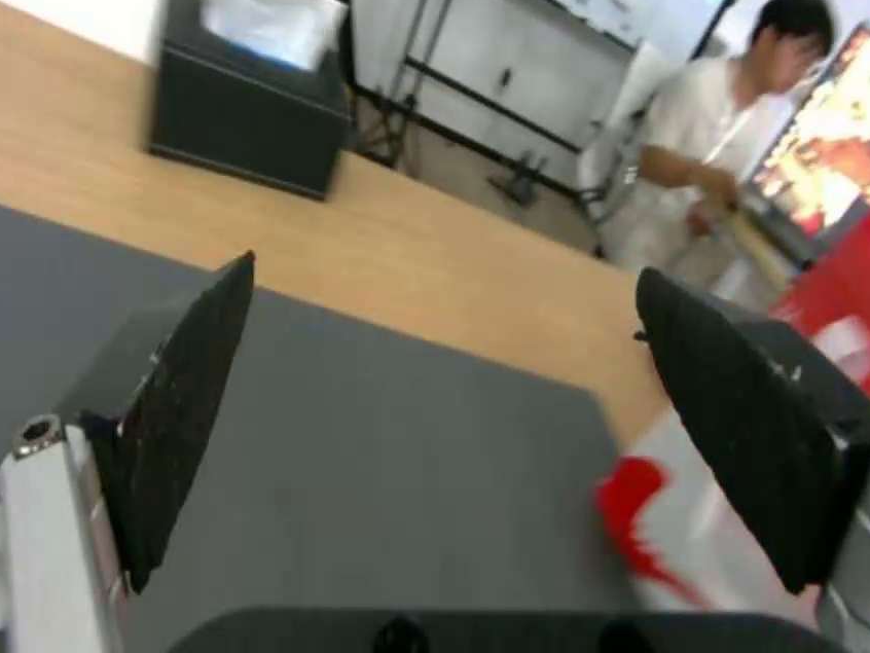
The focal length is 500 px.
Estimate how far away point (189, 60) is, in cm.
46.5
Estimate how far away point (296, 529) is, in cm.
33.7
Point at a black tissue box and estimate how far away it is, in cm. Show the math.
Location: (250, 116)
Edges: (159, 67), (347, 118)
Size in pixels = sqrt((347 - 159)^2 + (118 - 67)^2) = 195 px
Actual size: about 18.4 cm
Distance from the camera = focal length * actual size / size in pixels = 500 * 18.4 / 195 = 47.2 cm
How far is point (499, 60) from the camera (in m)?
3.012
